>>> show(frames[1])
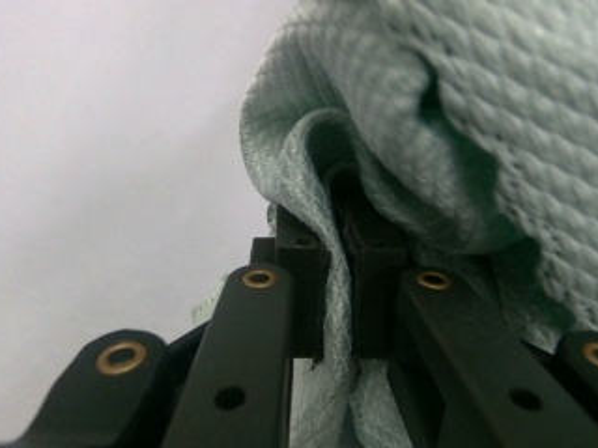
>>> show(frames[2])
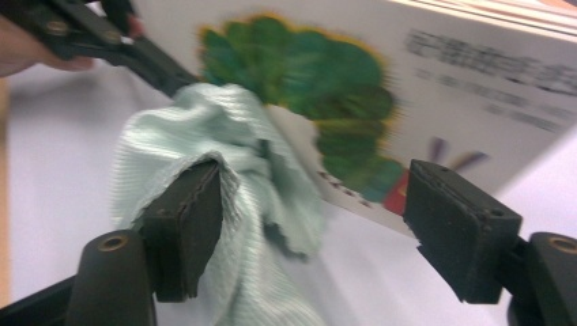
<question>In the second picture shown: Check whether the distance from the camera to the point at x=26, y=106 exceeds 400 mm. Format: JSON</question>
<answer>{"answer": false}</answer>
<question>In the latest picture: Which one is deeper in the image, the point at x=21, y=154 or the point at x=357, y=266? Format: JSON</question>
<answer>{"answer": "point at x=21, y=154"}</answer>
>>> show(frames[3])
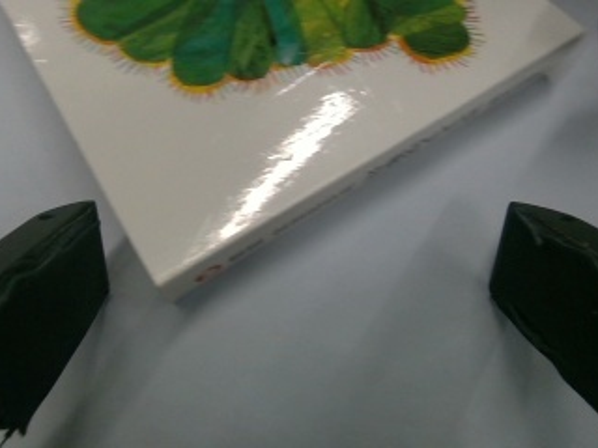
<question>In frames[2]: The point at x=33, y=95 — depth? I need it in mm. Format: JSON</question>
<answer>{"answer_mm": 256}</answer>
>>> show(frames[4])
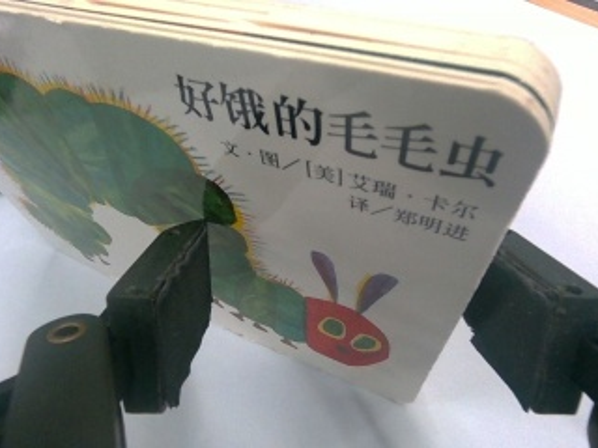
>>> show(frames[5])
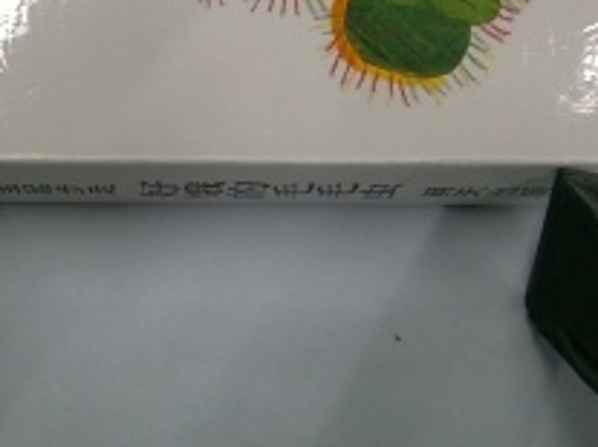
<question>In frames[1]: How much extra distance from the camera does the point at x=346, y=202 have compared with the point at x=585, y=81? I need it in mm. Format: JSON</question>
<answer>{"answer_mm": 36}</answer>
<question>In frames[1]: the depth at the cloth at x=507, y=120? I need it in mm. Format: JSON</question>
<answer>{"answer_mm": 69}</answer>
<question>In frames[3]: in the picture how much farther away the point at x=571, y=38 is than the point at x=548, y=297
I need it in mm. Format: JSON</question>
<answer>{"answer_mm": 24}</answer>
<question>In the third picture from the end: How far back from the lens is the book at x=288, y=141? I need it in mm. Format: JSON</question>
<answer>{"answer_mm": 85}</answer>
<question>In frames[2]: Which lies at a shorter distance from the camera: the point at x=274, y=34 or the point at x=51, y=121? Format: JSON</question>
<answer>{"answer": "point at x=274, y=34"}</answer>
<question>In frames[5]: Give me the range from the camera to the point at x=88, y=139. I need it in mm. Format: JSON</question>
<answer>{"answer_mm": 77}</answer>
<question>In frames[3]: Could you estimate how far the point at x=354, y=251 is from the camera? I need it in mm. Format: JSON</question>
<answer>{"answer_mm": 102}</answer>
